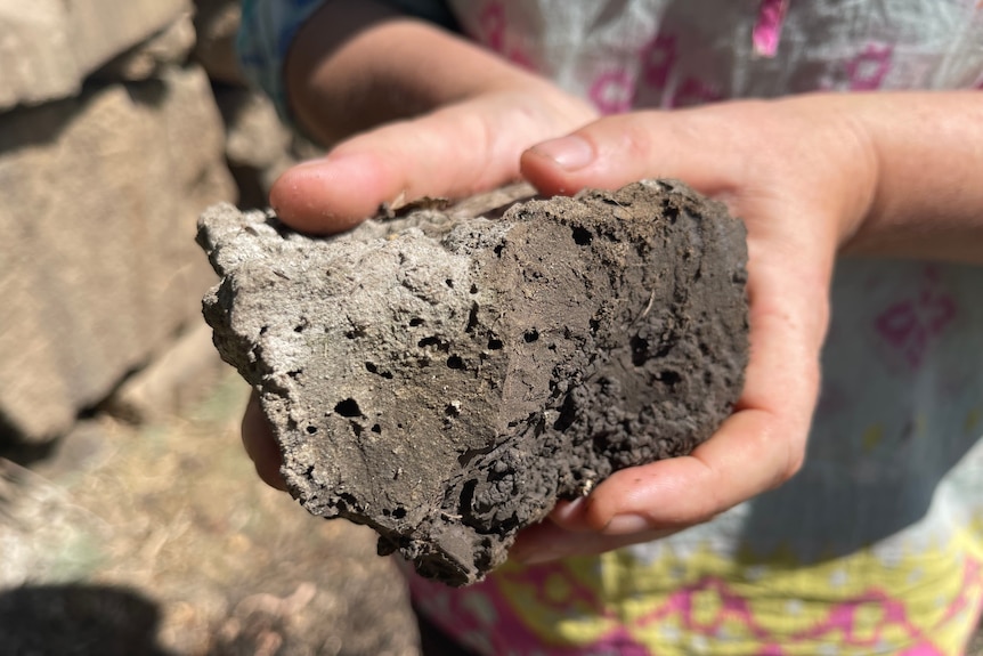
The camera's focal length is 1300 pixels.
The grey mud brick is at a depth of 14.8 inches.
